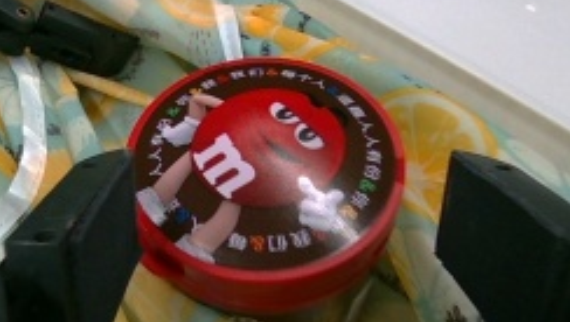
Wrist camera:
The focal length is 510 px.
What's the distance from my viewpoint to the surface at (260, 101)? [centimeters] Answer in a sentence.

From where the picture was taken, the surface at (260, 101) is about 12.6 centimeters away.

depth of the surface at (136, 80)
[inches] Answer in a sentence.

The distance between the lens and the surface at (136, 80) is 7.9 inches.

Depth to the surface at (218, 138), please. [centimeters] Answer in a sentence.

In camera coordinates, the surface at (218, 138) has a depth of 11.8 centimeters.

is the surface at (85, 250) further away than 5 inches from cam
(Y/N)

N

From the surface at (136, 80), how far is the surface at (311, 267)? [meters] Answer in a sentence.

The surface at (311, 267) lies at a distance from the surface at (136, 80) of about 0.130 meters.

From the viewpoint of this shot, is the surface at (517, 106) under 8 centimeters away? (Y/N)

N

